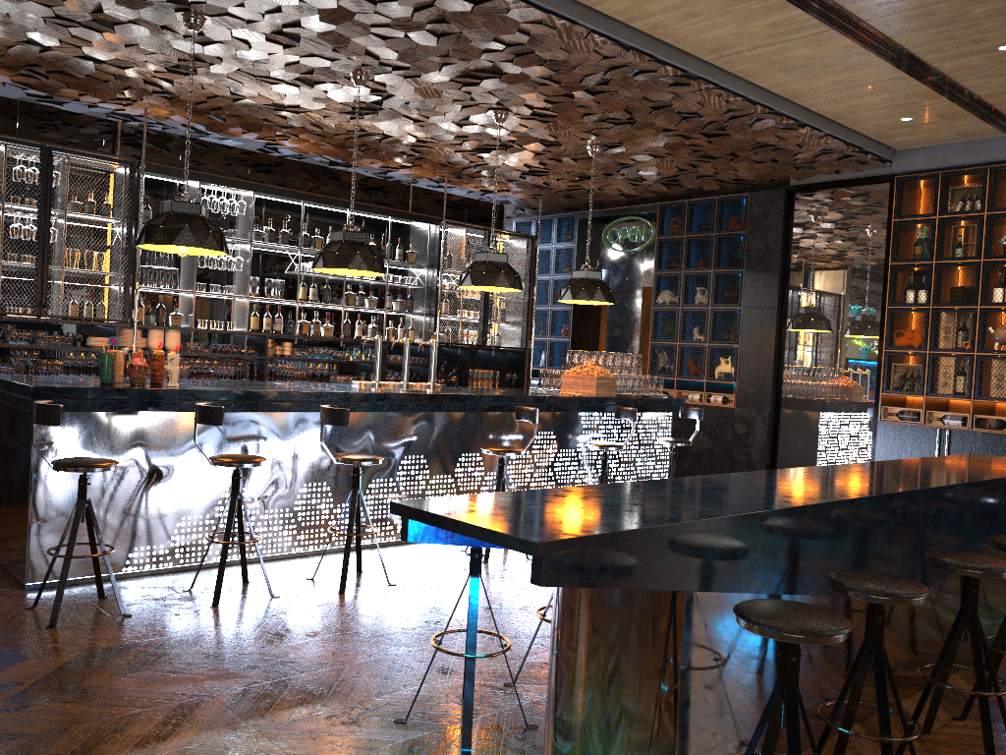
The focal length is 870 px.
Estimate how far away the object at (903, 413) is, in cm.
864.5
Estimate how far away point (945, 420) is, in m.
8.266
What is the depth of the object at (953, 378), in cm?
843.8
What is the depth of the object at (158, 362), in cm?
564.9
